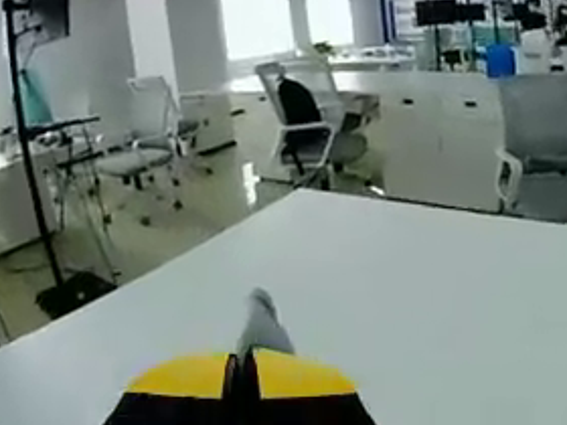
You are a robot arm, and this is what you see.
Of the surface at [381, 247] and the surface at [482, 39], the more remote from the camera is the surface at [482, 39].
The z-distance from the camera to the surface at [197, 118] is 388 cm.
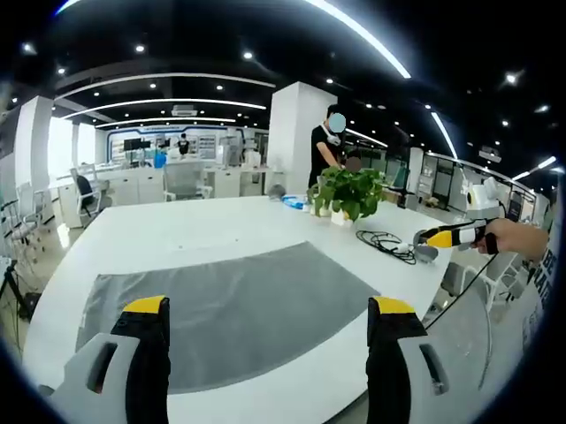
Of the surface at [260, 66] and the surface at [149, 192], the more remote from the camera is the surface at [260, 66].
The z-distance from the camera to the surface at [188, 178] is 236 cm.
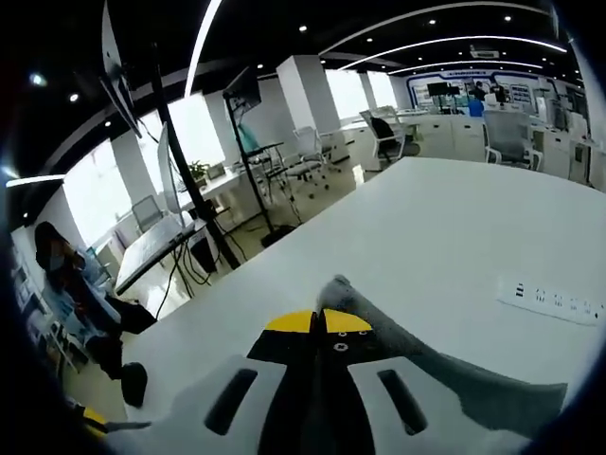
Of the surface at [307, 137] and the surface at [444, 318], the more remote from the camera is the surface at [307, 137].
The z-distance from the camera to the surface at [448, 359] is 13 cm.
